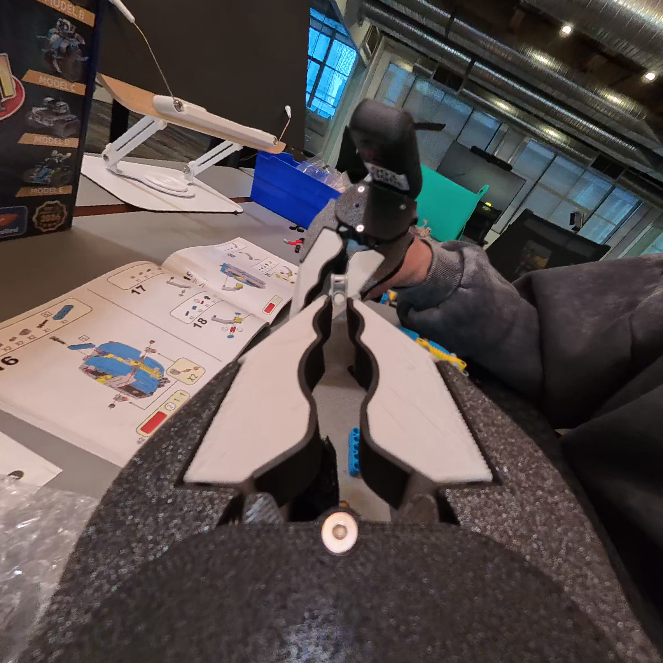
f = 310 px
### Pick the nearer of the spot at [270, 247] and the spot at [16, 80]. Answer in a sentence.
The spot at [16, 80] is in front.

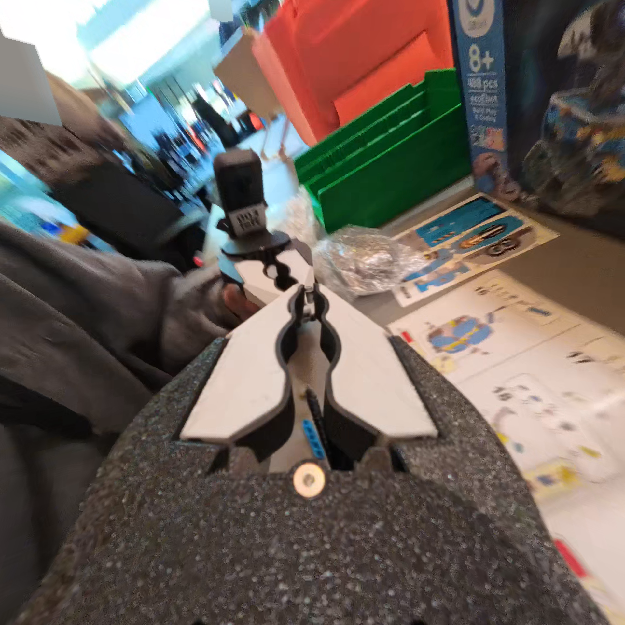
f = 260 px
### Pick the nearer of the spot at [553, 173] and the spot at [123, 58]. Answer in a sentence.
The spot at [553, 173] is in front.

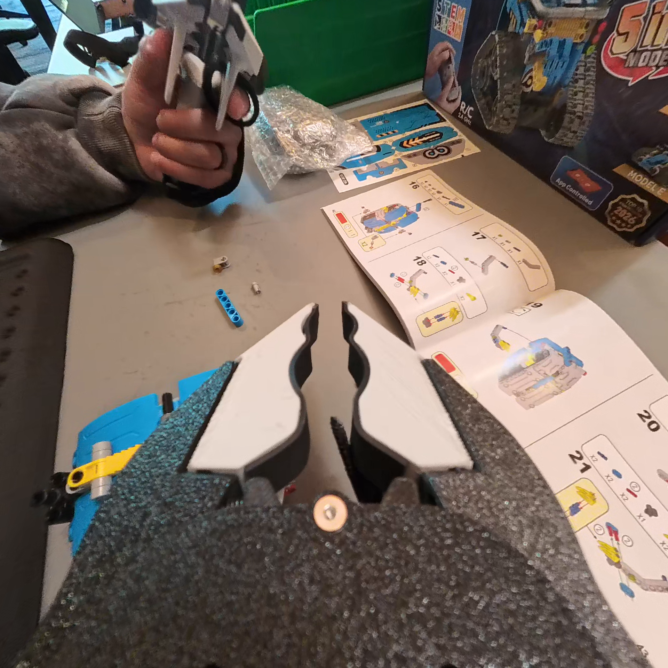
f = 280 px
### Pick the nearer of the spot at [575, 177] and the spot at [435, 370]. Answer in a sentence.
The spot at [435, 370] is in front.

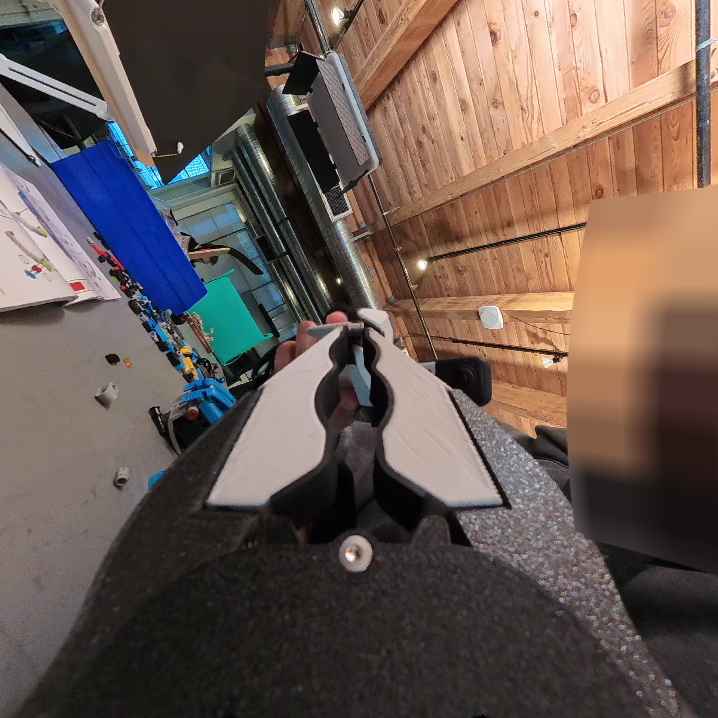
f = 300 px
### Pick the nearer of the spot at [321, 657] and the spot at [549, 465]. Answer in a sentence.
The spot at [321, 657] is in front.

